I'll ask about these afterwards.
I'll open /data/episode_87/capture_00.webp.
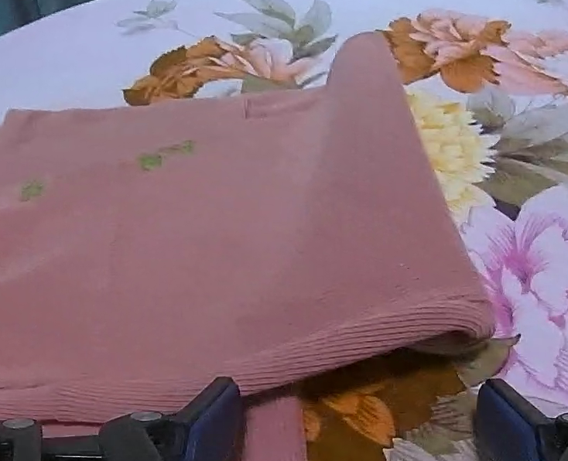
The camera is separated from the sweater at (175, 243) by 21.4 cm.
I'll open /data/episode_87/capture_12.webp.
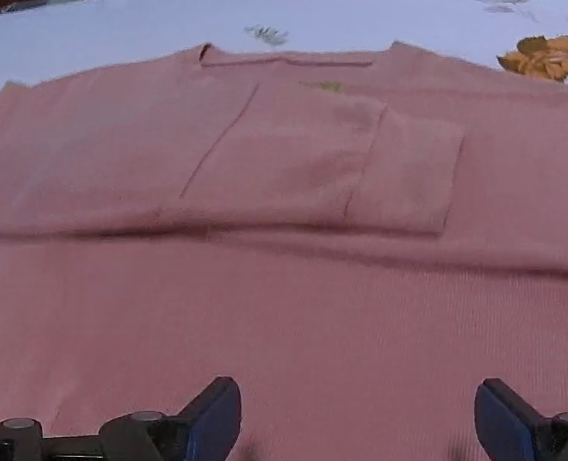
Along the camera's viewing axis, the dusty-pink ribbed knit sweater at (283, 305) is 26.1 cm out.
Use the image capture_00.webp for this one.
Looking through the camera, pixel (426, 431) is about 16.3 cm away.
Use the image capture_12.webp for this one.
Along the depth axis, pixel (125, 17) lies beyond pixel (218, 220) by 32.3 cm.
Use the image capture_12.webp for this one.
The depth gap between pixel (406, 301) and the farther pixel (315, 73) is 18.5 cm.
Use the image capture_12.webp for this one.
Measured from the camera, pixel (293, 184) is 31.9 cm away.
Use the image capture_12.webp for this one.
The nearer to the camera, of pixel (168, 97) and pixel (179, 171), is pixel (179, 171).
